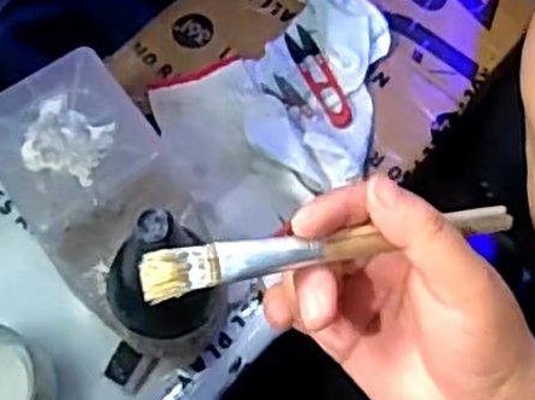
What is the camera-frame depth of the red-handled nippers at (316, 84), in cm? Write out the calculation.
Edges: (286, 32), (341, 129)
Real size parallel to the image plane ≈ 8.9 cm
Apparent size = √((341 − 286)² + (129 − 32)²) = 112 px
Focal length ≈ 830 px
Distance = focal length × real size ÷ apparent size = 830 × 8.9 ÷ 112 = 66.0 cm
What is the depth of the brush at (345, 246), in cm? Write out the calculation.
Edges: (139, 282), (505, 207)
Real size parallel to the image plane ≈ 14.0 cm
Apparent size = √((505 − 139)² + (282 − 207)²) = 374 px
Distance = focal length × real size ÷ apparent size = 830 × 14.0 ÷ 374 = 31.1 cm
